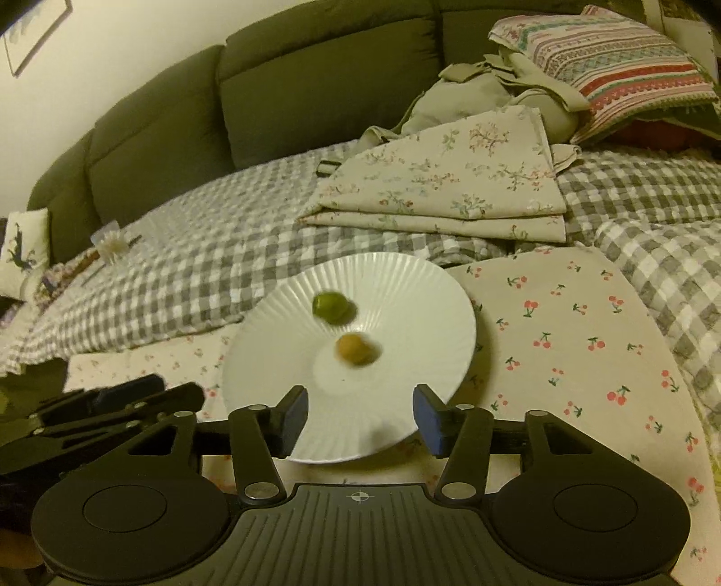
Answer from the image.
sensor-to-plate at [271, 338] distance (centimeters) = 30.8
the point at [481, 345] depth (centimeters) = 26.0
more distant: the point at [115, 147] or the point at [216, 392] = point at [115, 147]
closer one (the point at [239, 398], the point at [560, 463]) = point at [560, 463]
